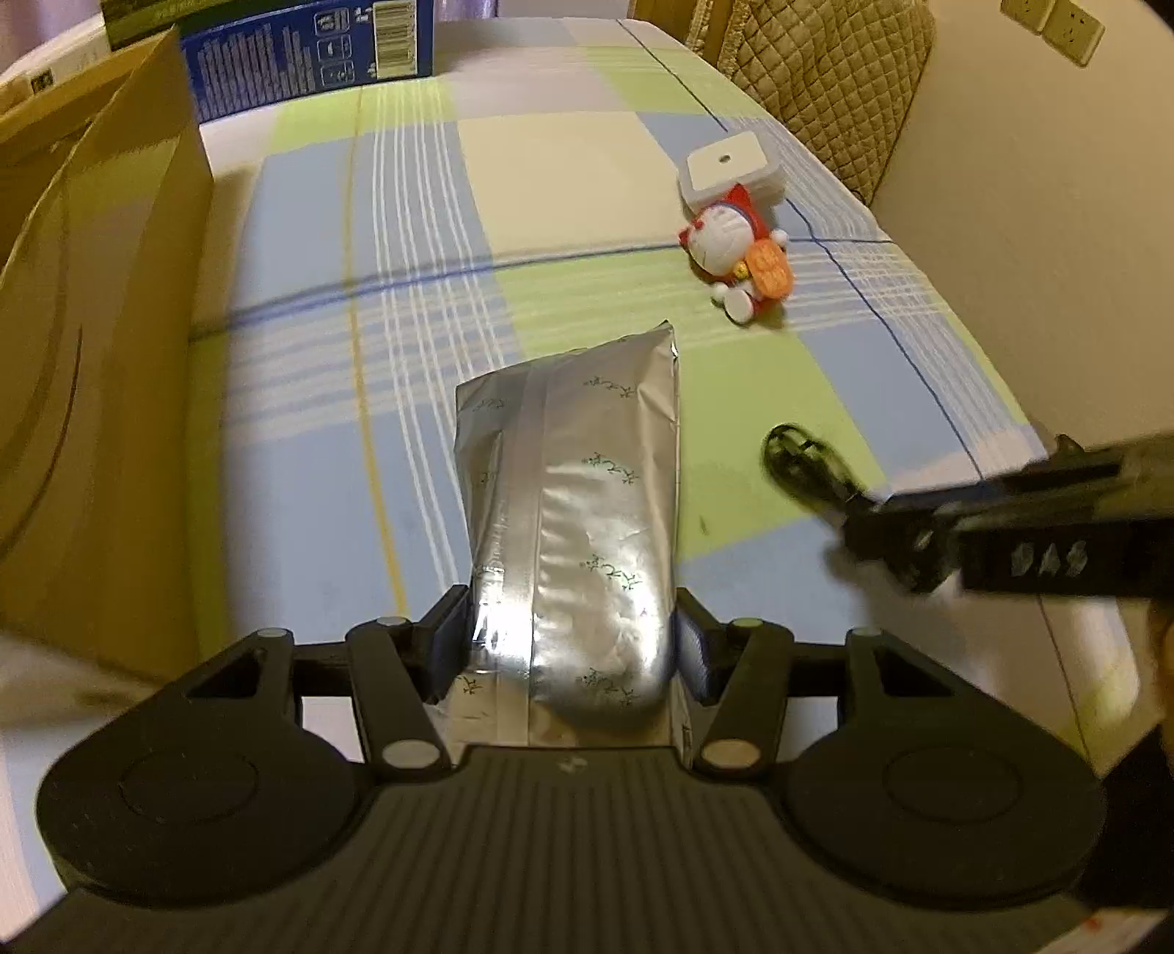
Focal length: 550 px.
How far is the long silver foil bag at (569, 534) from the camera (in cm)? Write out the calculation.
Actual size ≈ 5.5 cm
Edges: (468, 532), (675, 538)
Size in the image = √((675 - 468)² + (538 - 532)²) = 207 px
Depth = focal length · actual size / size in the image = 550 · 5.5 / 207 = 14.6 cm
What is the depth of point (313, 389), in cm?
22.4
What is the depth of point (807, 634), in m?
0.202
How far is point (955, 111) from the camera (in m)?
0.565
